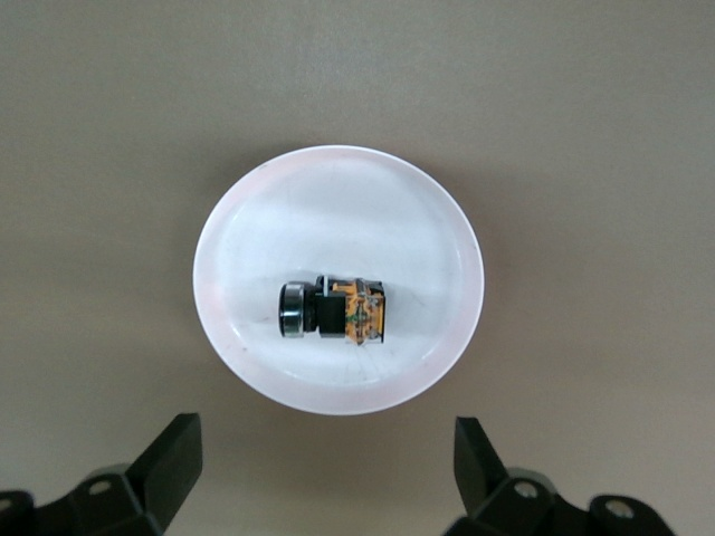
Question: Find the real distance, not the image one, between the point at (604, 399) and the switch at (336, 312).
Answer: 22.0 cm

Question: Less than 10 cm from the camera: is that where the point at (600, 316) is? Write 1 for yes and 0 for no.
Answer: 0

Question: From where the camera sits, does the point at (287, 73) lie nearer than the point at (253, 322)? Write 1 for yes and 0 for no.
Answer: 1

Question: Range to the switch at (336, 312)?
Answer: 26.8 cm

Question: What is the depth value of the point at (604, 442)?
Answer: 33.8 cm

